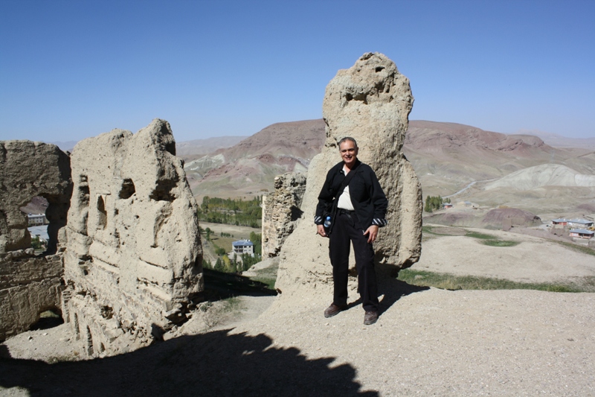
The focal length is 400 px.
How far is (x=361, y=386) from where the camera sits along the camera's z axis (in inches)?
132

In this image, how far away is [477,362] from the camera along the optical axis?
137 inches

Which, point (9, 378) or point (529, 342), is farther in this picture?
point (9, 378)

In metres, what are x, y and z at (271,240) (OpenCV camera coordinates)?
(-0.97, 1.55, 14.81)

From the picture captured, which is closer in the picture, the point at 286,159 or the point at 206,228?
the point at 206,228

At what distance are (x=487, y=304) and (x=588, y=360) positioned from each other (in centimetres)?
124

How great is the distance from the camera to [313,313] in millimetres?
4953

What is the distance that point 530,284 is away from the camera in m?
11.0

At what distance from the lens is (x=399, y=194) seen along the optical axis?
5.34 meters

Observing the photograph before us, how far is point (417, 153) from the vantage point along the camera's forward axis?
251ft

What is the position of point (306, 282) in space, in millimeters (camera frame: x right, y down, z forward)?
(128, 1156, 5566)

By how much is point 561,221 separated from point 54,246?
2481 centimetres

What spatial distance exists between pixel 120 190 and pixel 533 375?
652 centimetres

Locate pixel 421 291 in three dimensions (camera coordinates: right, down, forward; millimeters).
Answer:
(1608, 1207, 5254)

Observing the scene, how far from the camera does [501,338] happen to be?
3.82m

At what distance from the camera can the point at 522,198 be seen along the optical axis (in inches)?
1500

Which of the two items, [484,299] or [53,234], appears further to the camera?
[53,234]

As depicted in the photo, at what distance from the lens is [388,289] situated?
5.26m

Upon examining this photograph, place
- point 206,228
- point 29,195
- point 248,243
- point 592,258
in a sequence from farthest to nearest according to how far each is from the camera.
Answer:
point 206,228
point 248,243
point 592,258
point 29,195

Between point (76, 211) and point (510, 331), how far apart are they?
26.6 ft

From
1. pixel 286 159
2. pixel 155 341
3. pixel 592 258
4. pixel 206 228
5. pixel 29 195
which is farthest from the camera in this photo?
pixel 286 159

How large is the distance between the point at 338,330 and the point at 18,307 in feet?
24.2

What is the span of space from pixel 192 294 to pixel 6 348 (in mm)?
4569
